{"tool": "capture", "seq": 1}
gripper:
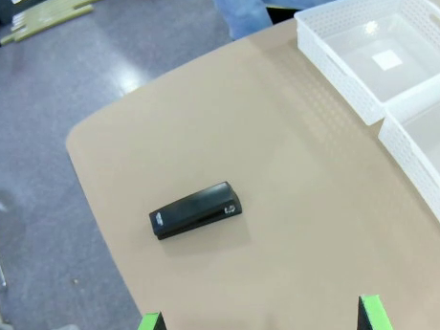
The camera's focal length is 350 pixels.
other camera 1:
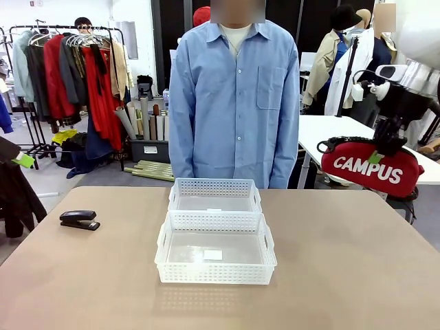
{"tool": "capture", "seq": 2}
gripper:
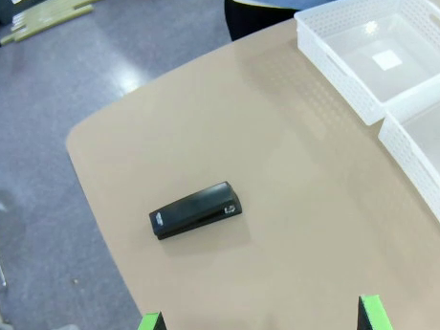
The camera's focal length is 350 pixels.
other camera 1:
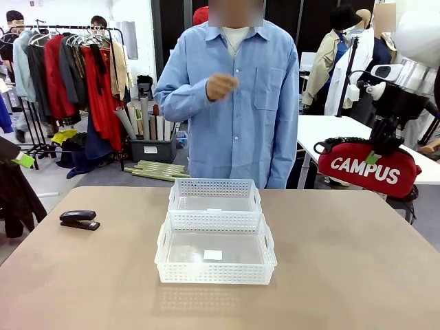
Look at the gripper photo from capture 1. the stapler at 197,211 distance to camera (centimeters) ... 43.0
